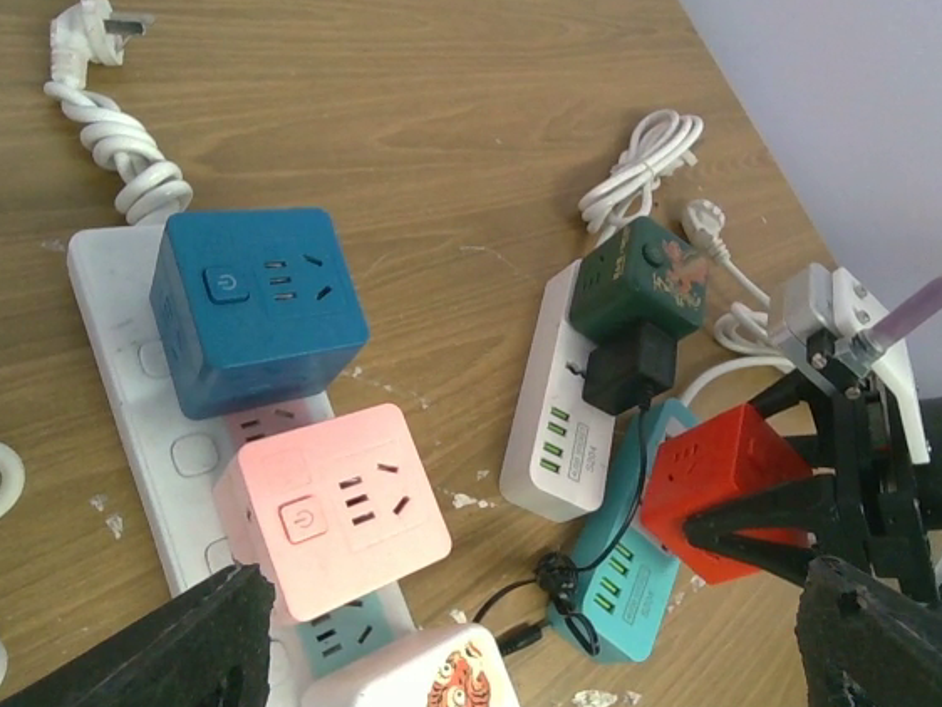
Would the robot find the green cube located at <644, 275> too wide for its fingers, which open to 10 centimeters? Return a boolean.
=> False
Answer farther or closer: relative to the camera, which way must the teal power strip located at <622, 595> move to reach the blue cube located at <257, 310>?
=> Closer
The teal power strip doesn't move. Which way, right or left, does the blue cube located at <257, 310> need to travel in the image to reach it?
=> Right
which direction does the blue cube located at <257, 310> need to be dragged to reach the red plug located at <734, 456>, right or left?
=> Right
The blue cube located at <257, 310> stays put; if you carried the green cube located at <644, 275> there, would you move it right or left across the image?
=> Left
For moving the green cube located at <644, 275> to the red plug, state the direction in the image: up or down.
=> Down
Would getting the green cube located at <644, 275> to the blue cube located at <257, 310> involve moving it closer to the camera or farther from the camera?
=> Closer
